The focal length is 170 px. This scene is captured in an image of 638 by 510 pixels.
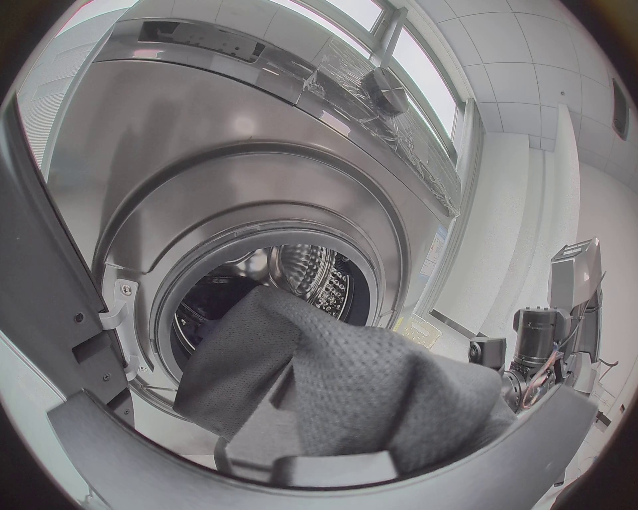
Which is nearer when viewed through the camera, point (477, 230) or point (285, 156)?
point (285, 156)

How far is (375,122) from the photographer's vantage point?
14.7cm

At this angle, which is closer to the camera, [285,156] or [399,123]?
[285,156]

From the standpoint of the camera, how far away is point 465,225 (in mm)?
1768

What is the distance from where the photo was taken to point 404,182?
20.0cm

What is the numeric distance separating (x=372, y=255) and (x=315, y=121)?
0.17 metres

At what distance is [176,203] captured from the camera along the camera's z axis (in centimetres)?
10.8

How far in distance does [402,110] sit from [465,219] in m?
2.38

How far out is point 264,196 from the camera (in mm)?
142

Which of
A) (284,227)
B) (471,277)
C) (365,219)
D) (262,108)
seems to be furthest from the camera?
(471,277)

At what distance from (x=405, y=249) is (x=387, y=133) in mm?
170

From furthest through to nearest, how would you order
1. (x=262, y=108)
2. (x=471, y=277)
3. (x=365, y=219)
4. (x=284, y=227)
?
1. (x=471, y=277)
2. (x=365, y=219)
3. (x=284, y=227)
4. (x=262, y=108)

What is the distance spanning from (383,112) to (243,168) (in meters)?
0.15

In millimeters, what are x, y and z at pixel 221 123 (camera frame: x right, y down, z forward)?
(-72, -97, 97)

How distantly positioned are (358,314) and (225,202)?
26.7 centimetres

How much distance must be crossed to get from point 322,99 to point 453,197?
300 mm

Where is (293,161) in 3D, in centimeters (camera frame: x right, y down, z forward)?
(-2.2, -8.1, 13.9)

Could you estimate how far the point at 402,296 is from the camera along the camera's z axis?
30.3cm

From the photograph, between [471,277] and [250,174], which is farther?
[471,277]

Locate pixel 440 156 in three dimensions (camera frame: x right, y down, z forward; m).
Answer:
(0.204, -0.165, 0.228)

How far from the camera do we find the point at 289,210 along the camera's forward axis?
156 mm

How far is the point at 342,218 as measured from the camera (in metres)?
0.19

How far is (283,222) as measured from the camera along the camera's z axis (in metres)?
0.15
